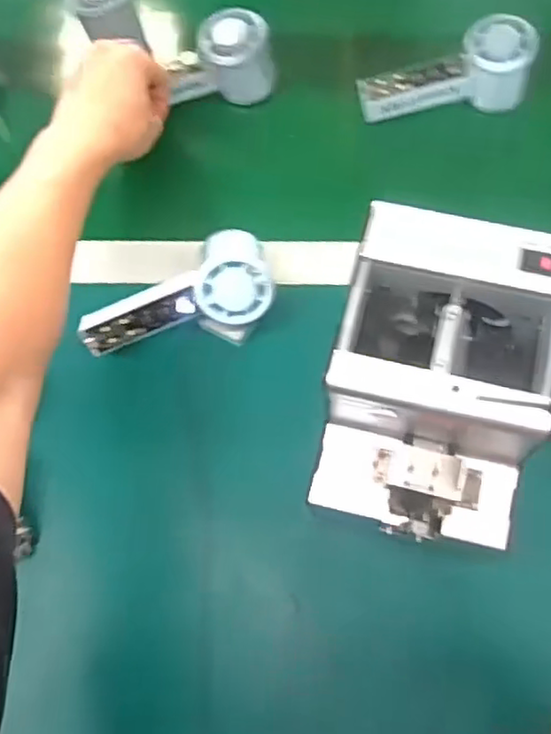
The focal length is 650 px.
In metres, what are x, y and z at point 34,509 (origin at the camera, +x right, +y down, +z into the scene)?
(-0.178, 0.108, 0.499)

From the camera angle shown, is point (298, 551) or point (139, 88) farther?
point (139, 88)

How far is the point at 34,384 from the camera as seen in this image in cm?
38.8

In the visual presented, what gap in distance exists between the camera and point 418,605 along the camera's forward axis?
44.8cm

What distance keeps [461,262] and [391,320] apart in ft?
0.285

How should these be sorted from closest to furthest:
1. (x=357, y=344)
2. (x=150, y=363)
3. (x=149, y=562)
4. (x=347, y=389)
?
(x=347, y=389)
(x=357, y=344)
(x=149, y=562)
(x=150, y=363)

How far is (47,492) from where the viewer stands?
0.505m

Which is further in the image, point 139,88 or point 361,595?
point 139,88

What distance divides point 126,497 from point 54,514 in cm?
5.2

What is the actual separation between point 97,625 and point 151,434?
14.6 cm

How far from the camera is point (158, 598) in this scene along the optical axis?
0.471m

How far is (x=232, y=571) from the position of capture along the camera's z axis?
47.3 cm

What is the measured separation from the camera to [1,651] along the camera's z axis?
29.4 cm

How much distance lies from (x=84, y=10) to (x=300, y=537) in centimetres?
49.5

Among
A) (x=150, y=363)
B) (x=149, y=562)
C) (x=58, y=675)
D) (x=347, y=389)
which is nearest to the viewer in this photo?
(x=347, y=389)

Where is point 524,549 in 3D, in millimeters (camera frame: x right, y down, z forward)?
(184, 135, 459)

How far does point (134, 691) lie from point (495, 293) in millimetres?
350

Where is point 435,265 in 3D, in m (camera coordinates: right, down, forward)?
(0.095, -0.059, 0.376)

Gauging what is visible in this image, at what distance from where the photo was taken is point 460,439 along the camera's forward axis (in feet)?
1.314

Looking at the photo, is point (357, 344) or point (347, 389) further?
point (357, 344)

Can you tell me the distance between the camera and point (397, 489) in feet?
1.246

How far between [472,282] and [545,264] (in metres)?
0.042

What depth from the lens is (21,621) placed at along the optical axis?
0.454 metres
